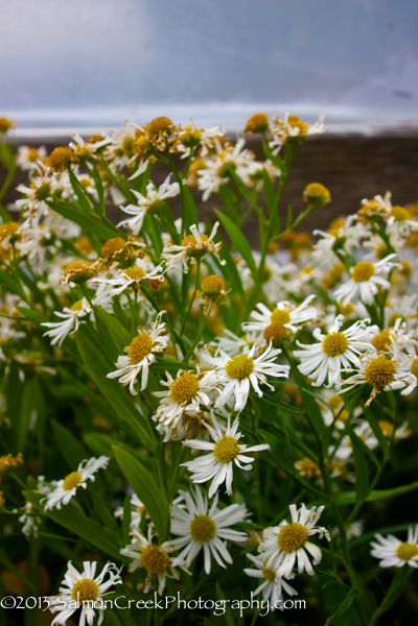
Need depth of the green leaf located at (113, 388) from the camera.
A: 11.8 cm
B: 23.3 cm
C: 90.7 cm
D: 46.0 cm
B: 23.3 cm
